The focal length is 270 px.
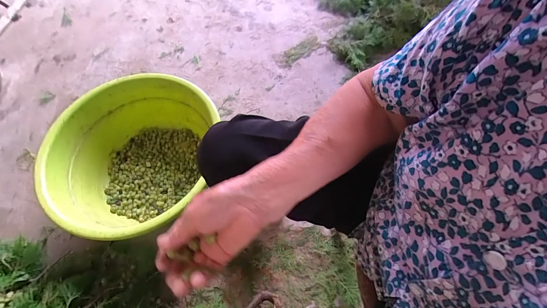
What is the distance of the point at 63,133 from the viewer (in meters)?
0.709

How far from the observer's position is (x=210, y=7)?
1.156m

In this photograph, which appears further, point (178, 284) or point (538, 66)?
point (178, 284)

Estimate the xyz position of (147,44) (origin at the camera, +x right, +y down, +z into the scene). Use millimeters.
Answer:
(-498, -432, 1035)

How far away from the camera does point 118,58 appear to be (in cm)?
102.5

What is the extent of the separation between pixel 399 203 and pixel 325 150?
0.297ft

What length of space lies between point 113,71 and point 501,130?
116.1 centimetres

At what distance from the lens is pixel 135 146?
0.838 m

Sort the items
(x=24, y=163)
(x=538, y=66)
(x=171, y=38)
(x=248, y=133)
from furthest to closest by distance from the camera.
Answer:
1. (x=171, y=38)
2. (x=24, y=163)
3. (x=248, y=133)
4. (x=538, y=66)

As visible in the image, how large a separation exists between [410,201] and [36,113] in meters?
1.193

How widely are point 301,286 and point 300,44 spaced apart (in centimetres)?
84.7

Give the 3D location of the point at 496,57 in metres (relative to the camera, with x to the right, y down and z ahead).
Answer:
(0.151, -0.065, 0.184)

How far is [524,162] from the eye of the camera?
0.602 ft

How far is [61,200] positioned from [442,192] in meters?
0.755

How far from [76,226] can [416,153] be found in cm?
66.1

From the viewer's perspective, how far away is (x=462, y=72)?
21.5 cm

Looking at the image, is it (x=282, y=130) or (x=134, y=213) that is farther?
(x=134, y=213)

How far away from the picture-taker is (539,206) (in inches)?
7.16

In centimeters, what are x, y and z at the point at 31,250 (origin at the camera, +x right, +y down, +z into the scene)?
(-64.8, 25.7, 69.7)

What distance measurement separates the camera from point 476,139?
0.672ft

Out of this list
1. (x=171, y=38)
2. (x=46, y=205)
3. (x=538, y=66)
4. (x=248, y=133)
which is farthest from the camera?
(x=171, y=38)

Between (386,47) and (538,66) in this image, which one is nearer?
(538,66)

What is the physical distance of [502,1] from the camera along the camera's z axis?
0.599 feet
